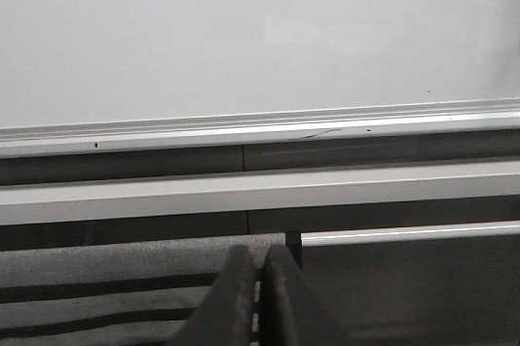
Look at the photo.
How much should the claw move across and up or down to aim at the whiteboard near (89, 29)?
About 3.4 inches to the left and 1.6 inches up.
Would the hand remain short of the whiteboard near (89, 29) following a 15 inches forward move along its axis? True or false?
False
